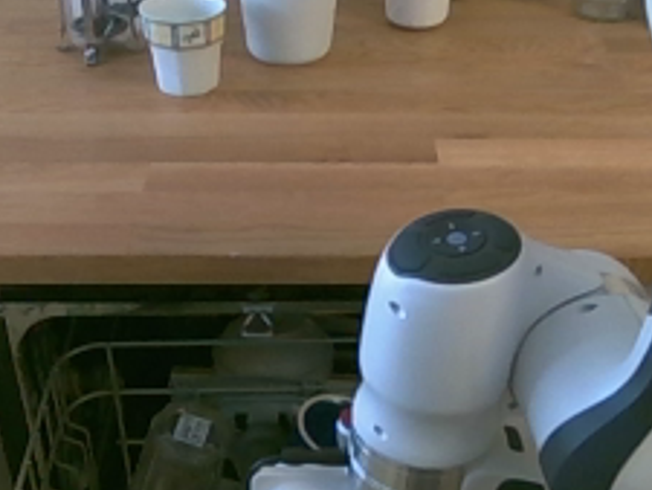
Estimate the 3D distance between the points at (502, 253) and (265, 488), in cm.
22.0
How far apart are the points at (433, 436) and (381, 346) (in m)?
0.062
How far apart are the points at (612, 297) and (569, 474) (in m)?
0.126
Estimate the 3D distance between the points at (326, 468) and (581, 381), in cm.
19.0
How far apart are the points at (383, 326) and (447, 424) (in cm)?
6.9
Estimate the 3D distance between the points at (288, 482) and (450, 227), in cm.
19.2
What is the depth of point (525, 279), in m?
0.602
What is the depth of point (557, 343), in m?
0.612
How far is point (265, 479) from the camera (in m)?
0.713
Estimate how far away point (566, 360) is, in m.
0.597
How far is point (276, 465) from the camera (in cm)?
70.5
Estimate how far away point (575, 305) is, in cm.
61.7
